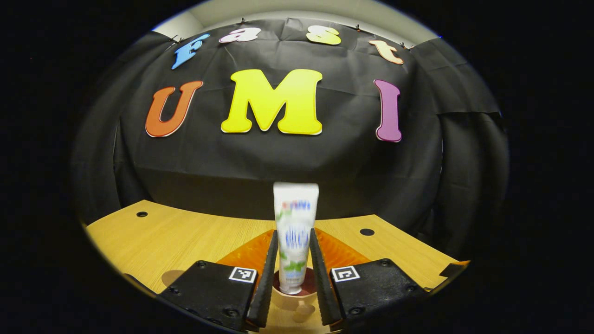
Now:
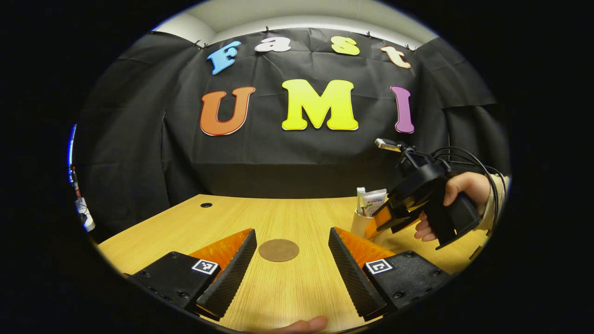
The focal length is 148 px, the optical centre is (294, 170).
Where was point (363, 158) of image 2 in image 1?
[327, 173]
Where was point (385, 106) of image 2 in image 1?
[364, 104]
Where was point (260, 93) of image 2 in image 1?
[207, 87]
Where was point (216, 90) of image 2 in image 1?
[167, 86]
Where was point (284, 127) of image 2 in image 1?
[223, 129]
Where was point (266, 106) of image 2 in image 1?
[209, 102]
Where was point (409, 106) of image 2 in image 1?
[397, 107]
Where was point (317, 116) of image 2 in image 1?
[265, 115]
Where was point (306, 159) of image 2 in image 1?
[245, 172]
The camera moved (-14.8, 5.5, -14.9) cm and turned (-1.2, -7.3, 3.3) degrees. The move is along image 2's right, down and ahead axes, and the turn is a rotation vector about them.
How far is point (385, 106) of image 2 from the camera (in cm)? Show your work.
Same point in image 1: (364, 104)
Lens distortion: too large to triangulate
Depth ≈ 58.3 cm
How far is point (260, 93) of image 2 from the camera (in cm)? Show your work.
Same point in image 1: (207, 87)
Lens distortion: too large to triangulate
Depth ≈ 60.1 cm
